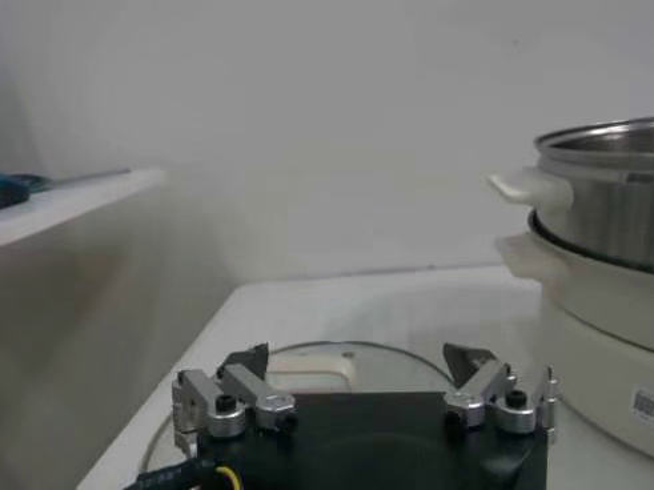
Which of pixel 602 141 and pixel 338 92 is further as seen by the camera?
pixel 338 92

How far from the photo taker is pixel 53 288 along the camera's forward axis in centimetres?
78.3

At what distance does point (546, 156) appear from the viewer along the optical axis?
13.32 inches

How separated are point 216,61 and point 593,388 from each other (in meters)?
0.616

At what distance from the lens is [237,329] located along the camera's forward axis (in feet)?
1.897

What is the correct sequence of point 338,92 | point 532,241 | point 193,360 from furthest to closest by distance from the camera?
point 338,92, point 193,360, point 532,241

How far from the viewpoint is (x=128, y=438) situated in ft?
1.305

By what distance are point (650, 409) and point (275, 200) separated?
54.3 cm

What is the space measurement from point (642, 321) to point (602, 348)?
39 millimetres

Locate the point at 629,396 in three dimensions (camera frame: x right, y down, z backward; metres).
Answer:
(0.211, 0.105, -0.297)

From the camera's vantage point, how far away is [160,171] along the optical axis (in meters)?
0.635

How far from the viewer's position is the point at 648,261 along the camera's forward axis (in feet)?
0.869

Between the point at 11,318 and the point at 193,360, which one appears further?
the point at 11,318

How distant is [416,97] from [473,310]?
12.31 inches

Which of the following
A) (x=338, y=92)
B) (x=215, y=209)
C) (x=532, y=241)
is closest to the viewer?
(x=532, y=241)

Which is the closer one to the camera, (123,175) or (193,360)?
(193,360)

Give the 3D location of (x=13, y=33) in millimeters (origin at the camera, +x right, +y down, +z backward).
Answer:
(-473, -319, -666)

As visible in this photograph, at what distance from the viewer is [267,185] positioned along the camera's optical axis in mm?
695

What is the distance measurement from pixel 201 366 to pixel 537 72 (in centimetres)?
58.7

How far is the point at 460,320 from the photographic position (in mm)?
534

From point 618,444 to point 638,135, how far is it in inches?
11.93

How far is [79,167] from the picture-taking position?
28.14 inches

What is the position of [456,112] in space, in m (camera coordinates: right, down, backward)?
(0.188, -0.192, -0.633)
